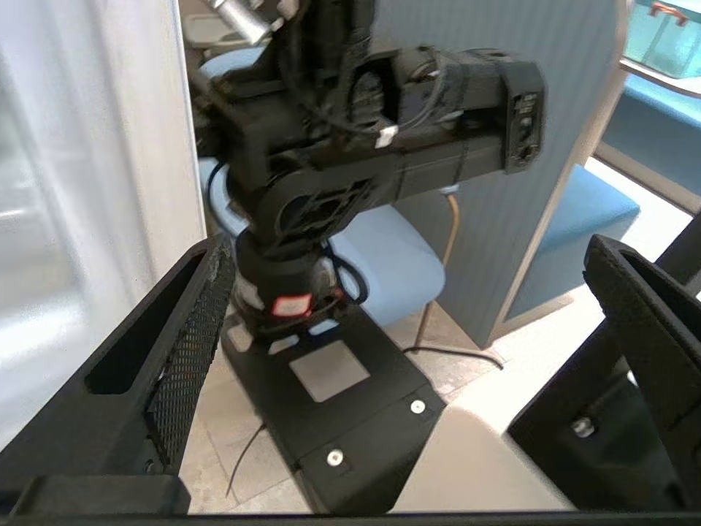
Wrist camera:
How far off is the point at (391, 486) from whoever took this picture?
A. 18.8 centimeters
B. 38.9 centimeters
B
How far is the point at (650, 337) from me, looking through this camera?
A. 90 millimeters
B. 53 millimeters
A
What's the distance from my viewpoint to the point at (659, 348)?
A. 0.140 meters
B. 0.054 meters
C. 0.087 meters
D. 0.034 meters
C
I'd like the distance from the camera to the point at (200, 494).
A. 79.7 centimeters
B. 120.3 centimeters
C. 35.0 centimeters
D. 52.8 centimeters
B
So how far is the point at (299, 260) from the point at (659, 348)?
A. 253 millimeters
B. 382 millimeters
B
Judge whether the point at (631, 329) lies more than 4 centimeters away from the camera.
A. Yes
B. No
A
